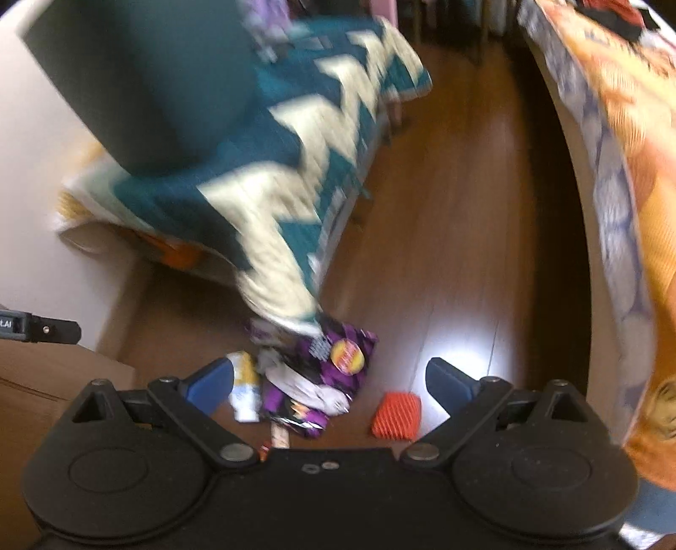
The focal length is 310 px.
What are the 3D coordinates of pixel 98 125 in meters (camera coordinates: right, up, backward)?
(-0.275, 0.192, -0.260)

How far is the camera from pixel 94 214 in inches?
16.75

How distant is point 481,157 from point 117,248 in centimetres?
95.7

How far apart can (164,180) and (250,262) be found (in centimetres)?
16.2

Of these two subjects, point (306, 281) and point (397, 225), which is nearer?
point (306, 281)

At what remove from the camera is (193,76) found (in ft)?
0.789

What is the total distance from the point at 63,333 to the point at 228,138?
276mm

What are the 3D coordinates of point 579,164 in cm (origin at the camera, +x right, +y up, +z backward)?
(51.7, 25.6, -46.5)

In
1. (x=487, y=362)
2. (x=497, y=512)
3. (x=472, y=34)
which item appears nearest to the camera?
(x=497, y=512)

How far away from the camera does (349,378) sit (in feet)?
1.657

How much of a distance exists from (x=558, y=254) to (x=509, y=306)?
8.08 inches

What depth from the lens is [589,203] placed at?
1.376ft

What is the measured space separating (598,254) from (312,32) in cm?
65.8

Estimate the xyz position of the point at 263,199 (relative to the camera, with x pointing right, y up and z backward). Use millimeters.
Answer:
(-66, 86, -296)

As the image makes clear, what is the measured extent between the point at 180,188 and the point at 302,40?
1.290ft

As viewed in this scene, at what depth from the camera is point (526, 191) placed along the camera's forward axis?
67.7cm

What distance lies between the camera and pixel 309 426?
19.01 inches

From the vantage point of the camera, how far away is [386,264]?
646mm

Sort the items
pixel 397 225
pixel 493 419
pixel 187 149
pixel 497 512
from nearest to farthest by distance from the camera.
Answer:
pixel 497 512, pixel 493 419, pixel 187 149, pixel 397 225

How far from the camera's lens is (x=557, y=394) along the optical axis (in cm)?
7.2

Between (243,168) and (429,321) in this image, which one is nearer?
(243,168)

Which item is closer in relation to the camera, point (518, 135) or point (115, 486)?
point (115, 486)

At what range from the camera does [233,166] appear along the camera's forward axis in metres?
0.311
